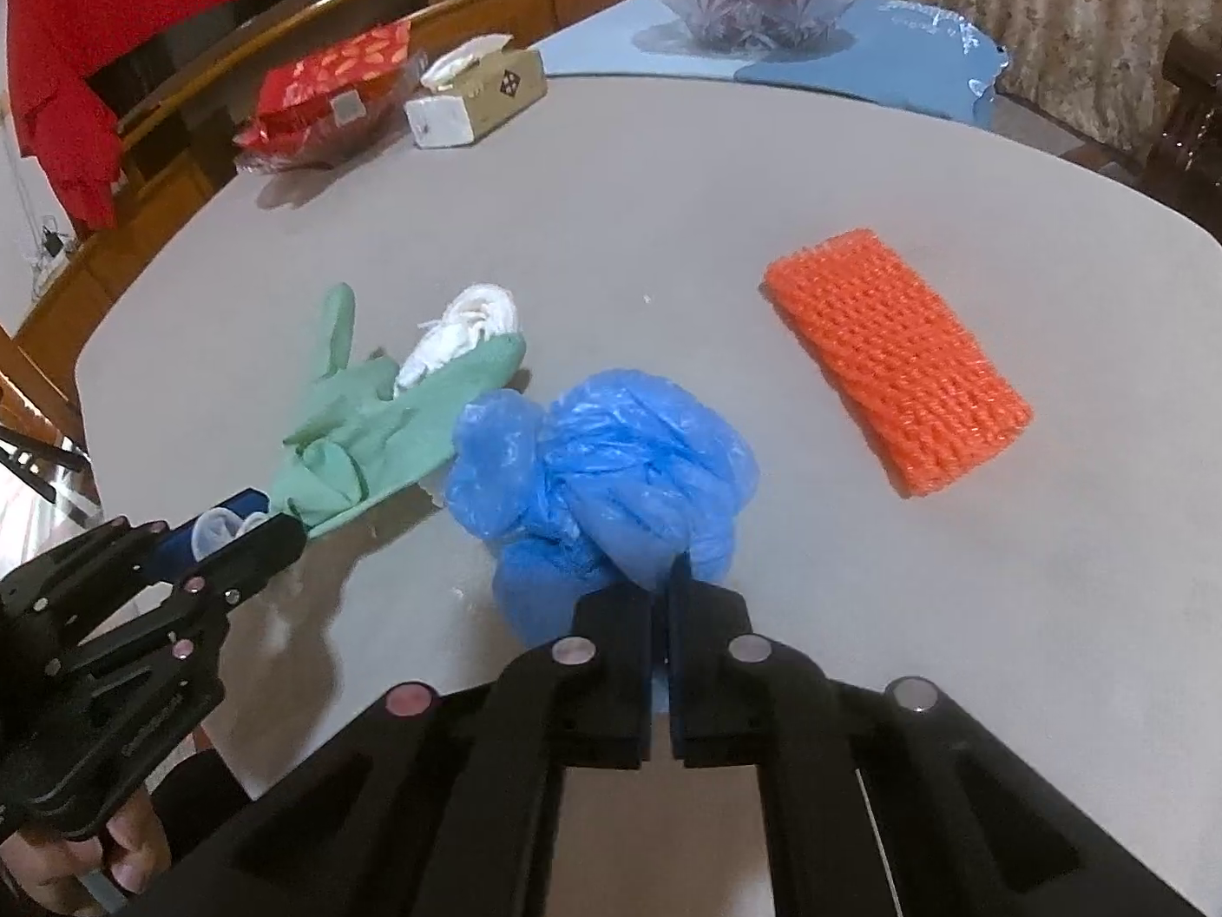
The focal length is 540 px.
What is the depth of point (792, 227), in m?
0.286
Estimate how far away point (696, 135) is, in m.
0.369
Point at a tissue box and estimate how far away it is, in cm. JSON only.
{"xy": [470, 104], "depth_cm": 39.5}
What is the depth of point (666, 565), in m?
0.113
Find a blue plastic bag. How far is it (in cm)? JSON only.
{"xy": [595, 489], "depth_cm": 12.3}
